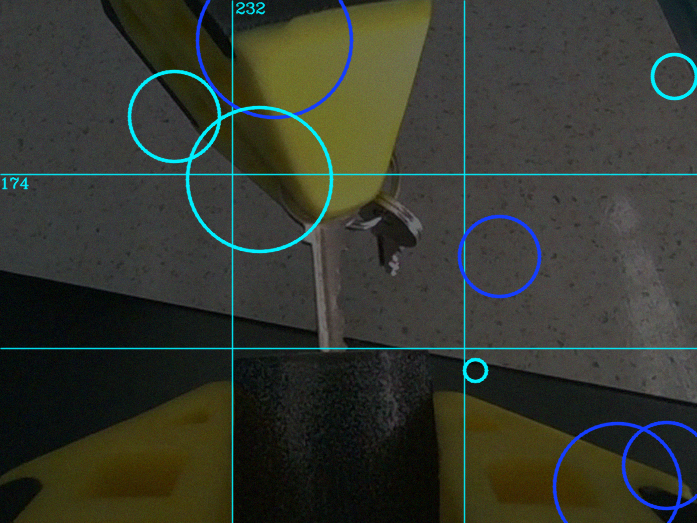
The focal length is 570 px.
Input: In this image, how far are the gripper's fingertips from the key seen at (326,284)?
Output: 0.9 inches
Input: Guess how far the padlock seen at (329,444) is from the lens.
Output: 3.3 inches
